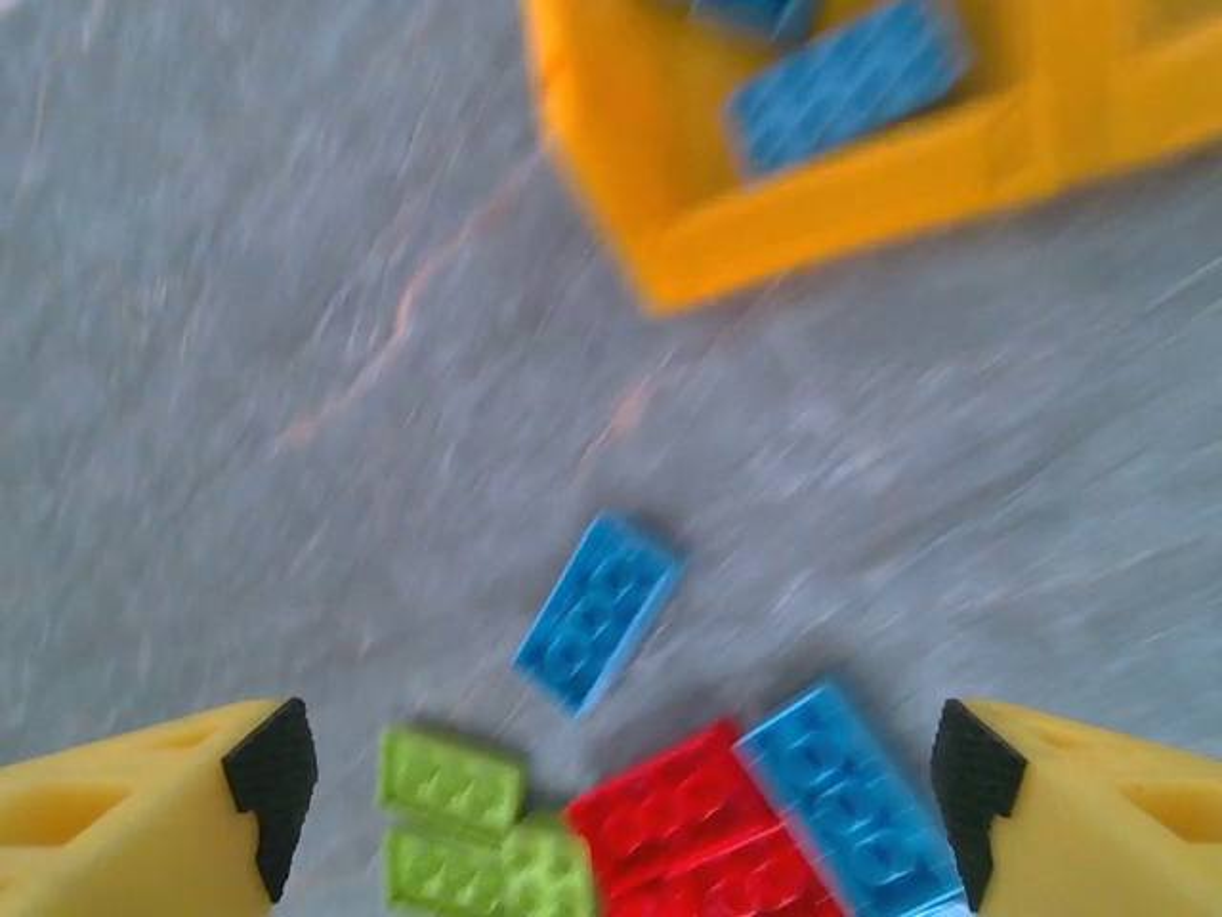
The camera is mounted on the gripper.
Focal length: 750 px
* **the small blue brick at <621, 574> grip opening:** 3.5 cm
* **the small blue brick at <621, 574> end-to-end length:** 6.6 cm
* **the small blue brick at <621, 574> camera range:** 24.9 cm
